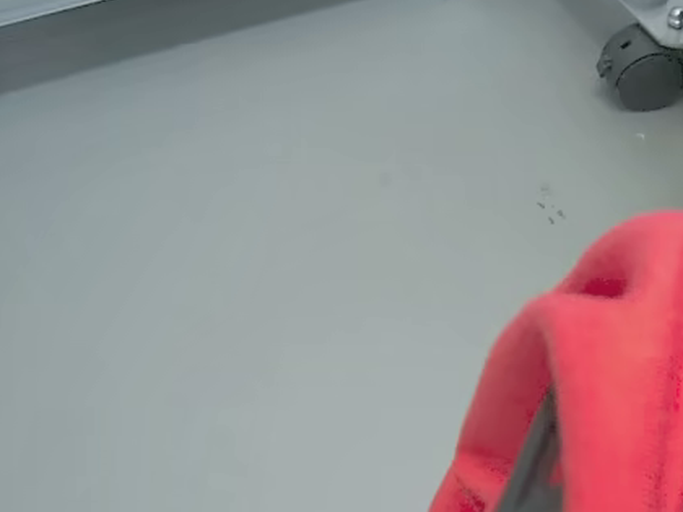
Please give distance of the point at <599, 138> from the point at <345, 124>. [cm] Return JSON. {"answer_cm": 17.9}
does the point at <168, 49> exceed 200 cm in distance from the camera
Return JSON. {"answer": false}
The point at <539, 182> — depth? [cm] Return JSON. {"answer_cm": 53.7}
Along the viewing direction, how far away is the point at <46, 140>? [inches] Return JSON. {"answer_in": 24.4}
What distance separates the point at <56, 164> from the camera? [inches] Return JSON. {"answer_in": 23.7}
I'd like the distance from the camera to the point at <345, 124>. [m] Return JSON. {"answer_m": 0.595}
